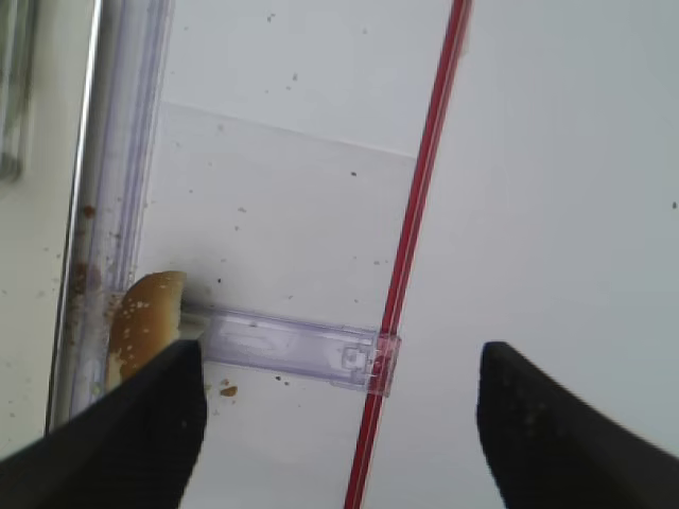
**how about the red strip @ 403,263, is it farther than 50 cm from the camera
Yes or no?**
No

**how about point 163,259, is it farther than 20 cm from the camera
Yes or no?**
Yes

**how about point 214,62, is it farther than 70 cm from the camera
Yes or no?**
No

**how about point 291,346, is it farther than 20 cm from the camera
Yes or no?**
Yes

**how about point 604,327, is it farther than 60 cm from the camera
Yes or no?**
No

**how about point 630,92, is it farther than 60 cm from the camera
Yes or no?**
No

